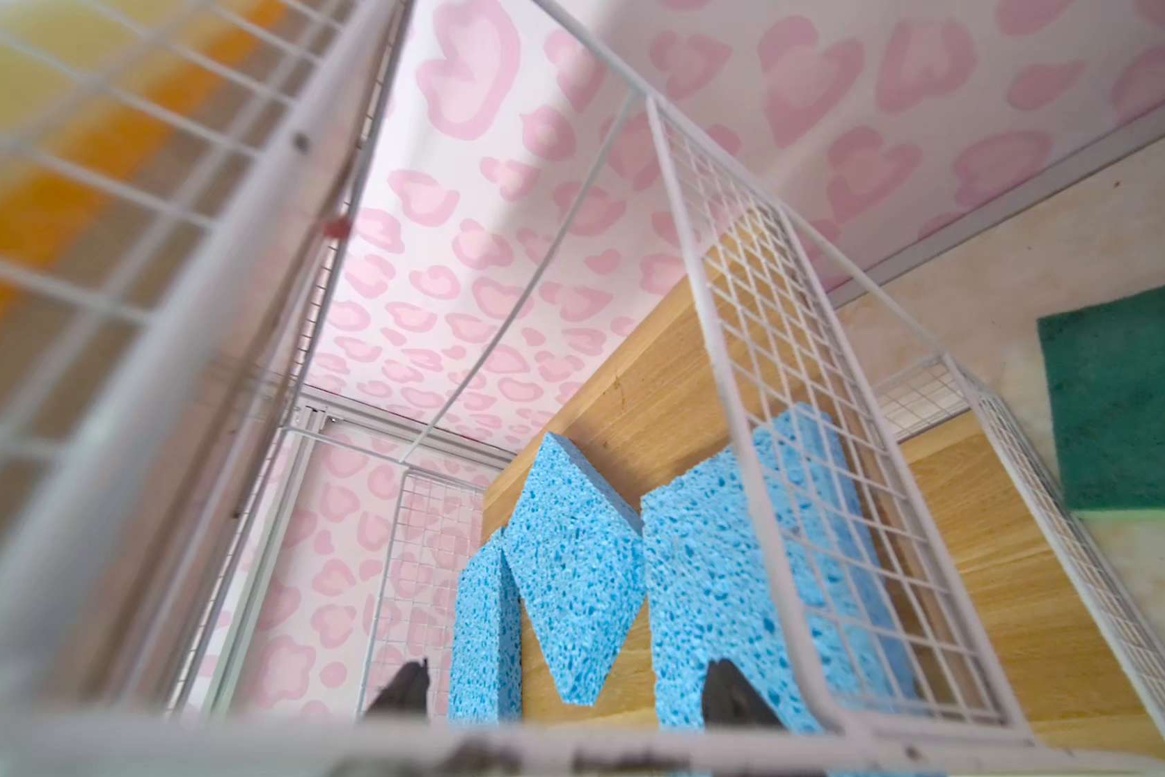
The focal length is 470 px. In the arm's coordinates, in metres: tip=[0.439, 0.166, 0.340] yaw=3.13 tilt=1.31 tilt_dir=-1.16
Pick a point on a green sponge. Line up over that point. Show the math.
Green sponge: pixel (1111, 340)
Spot straight below the gripper: (1105, 743)
Gap right in the image ≈ 0.095 m
Gap up in the image ≈ 0.179 m
Image right, in the arm's axes = (cos(yaw), sin(yaw)) = (cos(3.13), sin(3.13)) = (-1.000, 0.012)
Image up, in the arm's axes = (-sin(yaw), cos(yaw)) = (-0.012, -1.000)
Move = gap right × image right + gap up × image up = 0.095 × (-1.000, 0.012) + 0.179 × (-0.012, -1.000) = (-0.097, -0.178) m
Target = tip + move = (0.439, 0.166) + (-0.097, -0.178) = (0.342, -0.012) m
Distance to move = √((-0.097)² + (-0.178)²) = 0.203 m
Already lined up (within 0.02 m)? 0.203 ≥ 0.02, so no
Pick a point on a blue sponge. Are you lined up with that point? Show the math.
Blue sponge: pixel (573, 532)
Spot straight below the gripper: (1105, 743)
Gap right in the image ≈ -0.095 m
Gap up in the image ≈ 0.080 m
Image right, in the arm's axes = (cos(yaw), sin(yaw)) = (cos(3.13), sin(3.13)) = (-1.000, 0.012)
Image up, in the arm's axes = (-sin(yaw), cos(yaw)) = (-0.012, -1.000)
Move = gap right × image right + gap up × image up = -0.095 × (-1.000, 0.012) + 0.080 × (-0.012, -1.000) = (0.094, -0.081) m
Target = tip + move = (0.439, 0.166) + (0.094, -0.081) = (0.533, 0.085) m
Distance to move = √(0.094² + (-0.081)²) = 0.124 m
Lined up (within 0.02 m)? 0.124 ≥ 0.02, so no
